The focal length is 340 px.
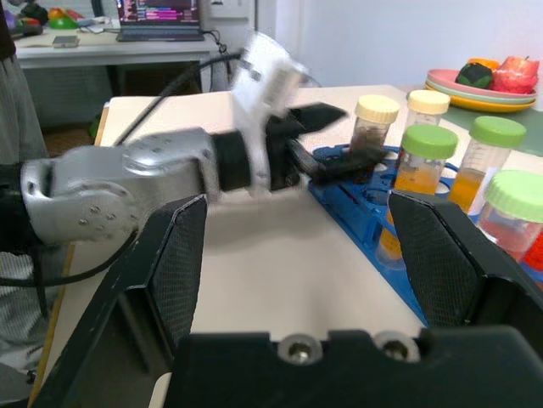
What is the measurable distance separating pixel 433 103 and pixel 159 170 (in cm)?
23.1

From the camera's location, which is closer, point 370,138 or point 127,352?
point 127,352

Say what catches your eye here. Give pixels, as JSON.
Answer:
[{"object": "desk", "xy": [101, 47]}]

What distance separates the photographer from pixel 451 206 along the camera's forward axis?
80 mm

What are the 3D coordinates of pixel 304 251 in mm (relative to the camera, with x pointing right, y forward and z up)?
(31, 289, -41)

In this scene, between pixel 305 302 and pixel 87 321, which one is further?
pixel 305 302

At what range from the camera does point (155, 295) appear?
63 millimetres

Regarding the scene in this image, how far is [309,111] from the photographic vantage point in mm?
282

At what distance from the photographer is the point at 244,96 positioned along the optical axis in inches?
8.60

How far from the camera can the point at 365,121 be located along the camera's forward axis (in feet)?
0.971

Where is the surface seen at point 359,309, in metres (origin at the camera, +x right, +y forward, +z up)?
(0.065, 0.239, -0.076)

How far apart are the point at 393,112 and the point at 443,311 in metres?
0.249

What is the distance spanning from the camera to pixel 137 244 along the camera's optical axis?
0.070 meters

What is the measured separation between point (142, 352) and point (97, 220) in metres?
0.170

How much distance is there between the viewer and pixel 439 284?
0.076m

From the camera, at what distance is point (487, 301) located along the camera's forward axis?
64mm

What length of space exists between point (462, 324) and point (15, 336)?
3.258ft

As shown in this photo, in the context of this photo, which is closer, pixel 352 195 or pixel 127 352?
pixel 127 352
